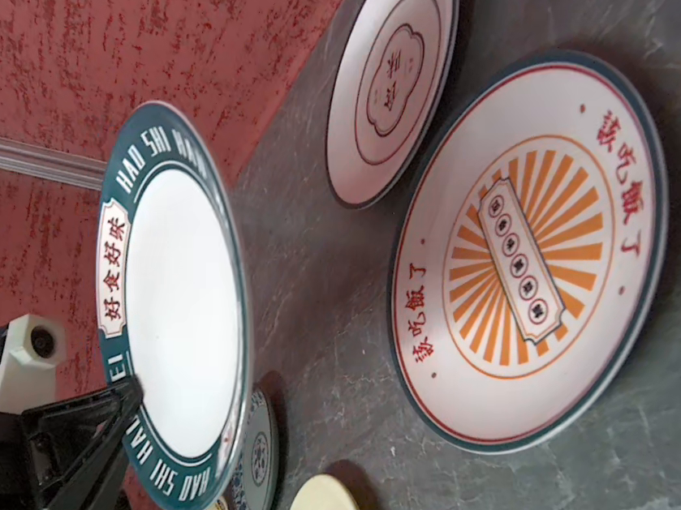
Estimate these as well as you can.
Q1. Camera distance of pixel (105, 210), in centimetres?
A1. 31.4 centimetres

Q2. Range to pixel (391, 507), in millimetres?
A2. 346 millimetres

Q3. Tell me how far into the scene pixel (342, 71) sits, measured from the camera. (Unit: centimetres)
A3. 50.6 centimetres

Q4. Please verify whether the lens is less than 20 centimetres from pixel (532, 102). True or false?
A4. False

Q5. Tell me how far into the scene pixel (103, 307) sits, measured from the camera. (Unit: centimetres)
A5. 32.3 centimetres

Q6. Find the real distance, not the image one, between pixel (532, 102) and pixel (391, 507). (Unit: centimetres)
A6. 23.8 centimetres

